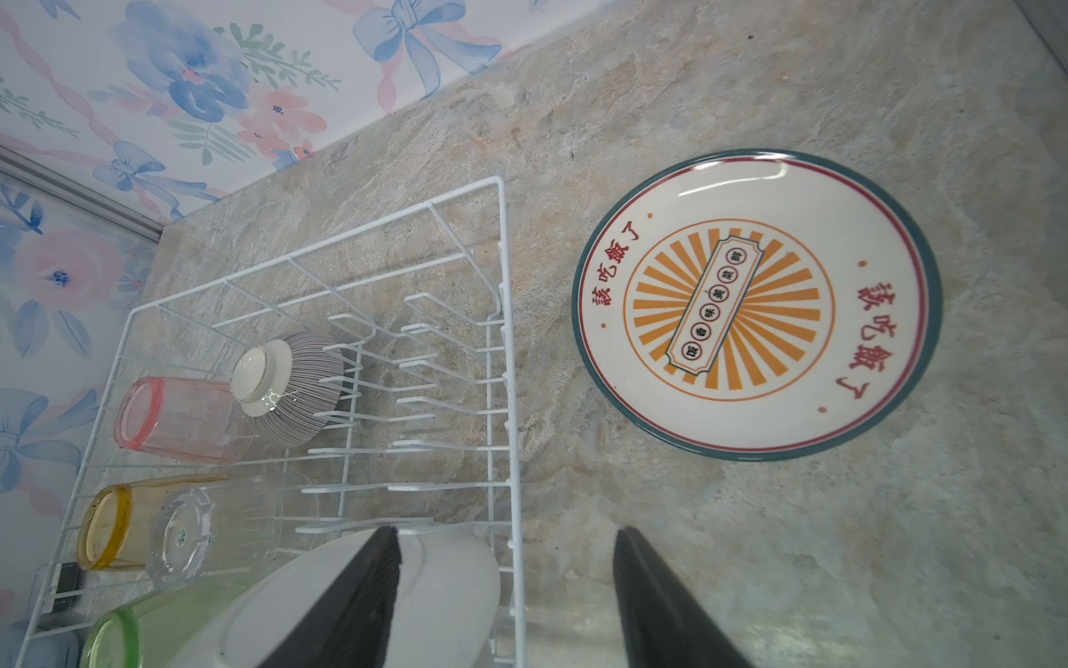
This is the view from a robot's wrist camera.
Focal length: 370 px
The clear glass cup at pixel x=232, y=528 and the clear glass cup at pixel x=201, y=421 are 14cm apart.
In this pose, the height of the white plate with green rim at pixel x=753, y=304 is 4cm.
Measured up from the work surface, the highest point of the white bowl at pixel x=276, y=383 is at 9cm.
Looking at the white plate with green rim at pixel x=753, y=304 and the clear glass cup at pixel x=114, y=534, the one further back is the clear glass cup.
